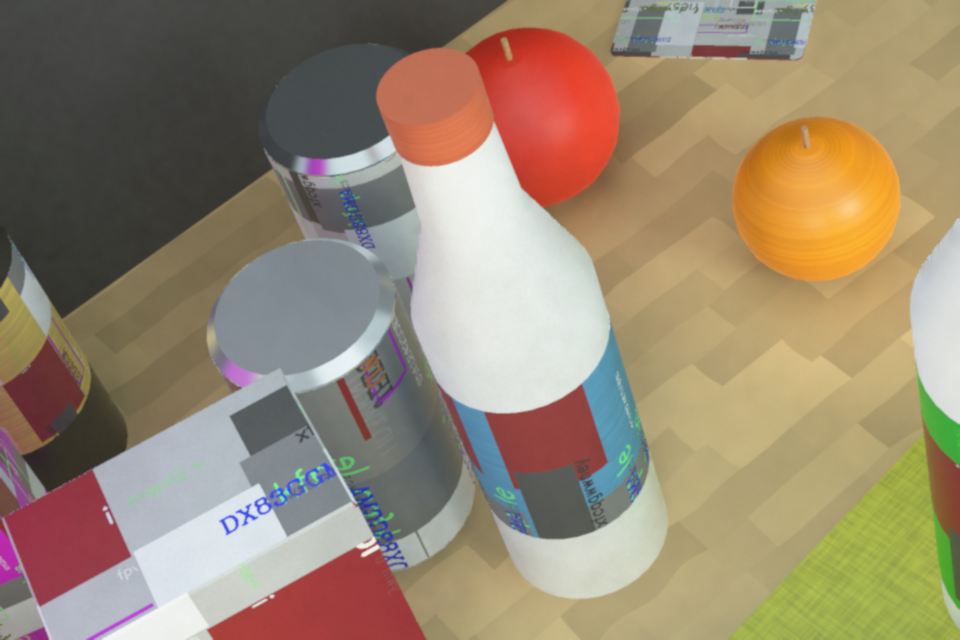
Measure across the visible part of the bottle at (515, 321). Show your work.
Actual size ~ 5.8 cm
Edge pixels: (424, 352), (601, 293)
Apparent size = sqrt((601 - 424)**2 + (352 - 293)**2) = 187 px
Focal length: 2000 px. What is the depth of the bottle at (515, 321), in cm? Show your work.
Depth = focal length * actual size / apparent size = 2000 * 5.8 / 187 = 62.0 cm
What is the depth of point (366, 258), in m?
0.68
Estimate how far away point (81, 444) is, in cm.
78.2
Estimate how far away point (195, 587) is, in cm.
56.9
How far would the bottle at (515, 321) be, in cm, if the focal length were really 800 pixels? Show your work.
Depth = focal length * actual size / apparent size = 800 * 5.8 / 187 = 24.8 cm
